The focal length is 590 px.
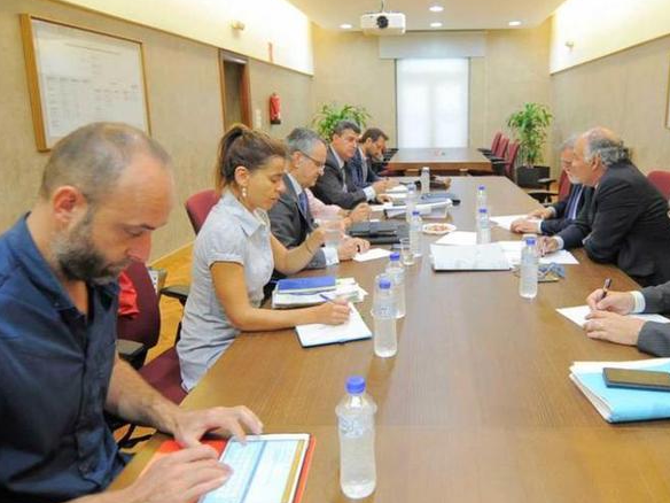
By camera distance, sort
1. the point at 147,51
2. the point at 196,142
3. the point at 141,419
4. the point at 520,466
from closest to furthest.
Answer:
the point at 520,466 < the point at 141,419 < the point at 147,51 < the point at 196,142

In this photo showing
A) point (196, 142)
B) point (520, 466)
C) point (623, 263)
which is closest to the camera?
point (520, 466)

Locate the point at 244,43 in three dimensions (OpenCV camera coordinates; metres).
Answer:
(-1.08, -2.52, 7.32)

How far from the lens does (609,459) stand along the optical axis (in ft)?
3.36

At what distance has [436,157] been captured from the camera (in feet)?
23.9

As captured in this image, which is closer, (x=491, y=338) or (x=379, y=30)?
(x=491, y=338)

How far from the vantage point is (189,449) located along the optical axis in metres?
1.03

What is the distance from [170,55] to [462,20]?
5599 millimetres

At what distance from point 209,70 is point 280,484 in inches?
231

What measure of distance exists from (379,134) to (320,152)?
142 inches

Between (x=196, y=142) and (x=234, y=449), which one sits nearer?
(x=234, y=449)

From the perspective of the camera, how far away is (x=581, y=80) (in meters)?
8.44

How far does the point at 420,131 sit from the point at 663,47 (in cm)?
617

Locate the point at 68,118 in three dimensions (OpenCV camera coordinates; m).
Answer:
(-1.71, -0.86, 4.01)

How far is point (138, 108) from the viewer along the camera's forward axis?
4.85 meters

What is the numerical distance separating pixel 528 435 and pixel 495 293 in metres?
0.93

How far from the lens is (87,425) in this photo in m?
1.18

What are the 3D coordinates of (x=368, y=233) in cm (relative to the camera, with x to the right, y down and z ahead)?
(17, -9, 292)

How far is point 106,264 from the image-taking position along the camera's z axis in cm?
108

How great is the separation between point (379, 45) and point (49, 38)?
7.87 metres

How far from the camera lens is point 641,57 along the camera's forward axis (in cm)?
590

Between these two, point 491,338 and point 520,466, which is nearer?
point 520,466

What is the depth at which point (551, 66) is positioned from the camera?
10.4 m
